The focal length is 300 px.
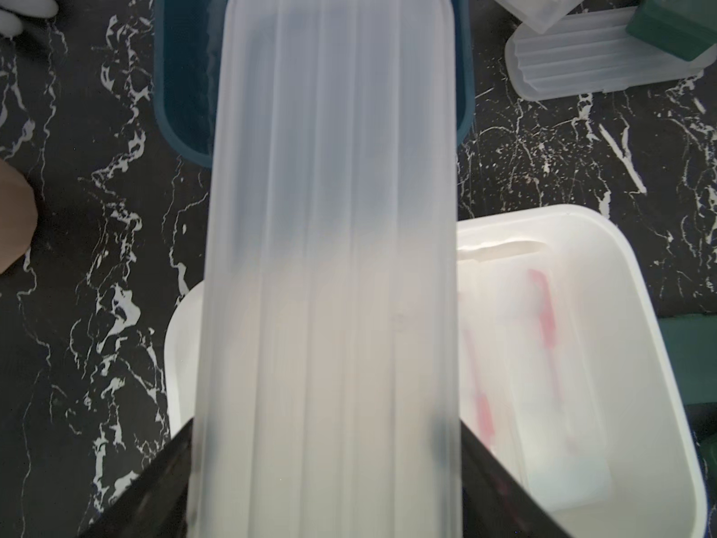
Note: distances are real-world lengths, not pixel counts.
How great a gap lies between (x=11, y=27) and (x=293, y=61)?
0.39 m

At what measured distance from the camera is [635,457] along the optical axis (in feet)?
0.86

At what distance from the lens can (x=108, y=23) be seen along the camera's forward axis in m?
0.27

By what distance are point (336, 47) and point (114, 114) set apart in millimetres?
309

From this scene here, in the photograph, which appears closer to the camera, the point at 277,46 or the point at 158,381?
the point at 277,46

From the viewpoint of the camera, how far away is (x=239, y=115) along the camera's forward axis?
78 mm

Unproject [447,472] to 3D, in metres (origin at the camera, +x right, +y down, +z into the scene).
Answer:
(0.020, 0.045, 0.075)

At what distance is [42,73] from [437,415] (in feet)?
1.43

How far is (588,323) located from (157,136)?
42.7 centimetres

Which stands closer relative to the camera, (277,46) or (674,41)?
(277,46)

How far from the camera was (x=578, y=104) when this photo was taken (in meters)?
0.35

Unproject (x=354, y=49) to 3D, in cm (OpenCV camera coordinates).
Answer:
(-0.2, -5.8, 8.4)

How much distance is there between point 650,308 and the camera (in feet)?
0.83

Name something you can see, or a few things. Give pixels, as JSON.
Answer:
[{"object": "frosted white pencil case", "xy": [334, 243]}]

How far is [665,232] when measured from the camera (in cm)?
34.8

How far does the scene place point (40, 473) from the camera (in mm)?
226

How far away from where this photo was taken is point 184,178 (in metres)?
0.27

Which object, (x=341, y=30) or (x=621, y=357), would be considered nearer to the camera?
(x=341, y=30)
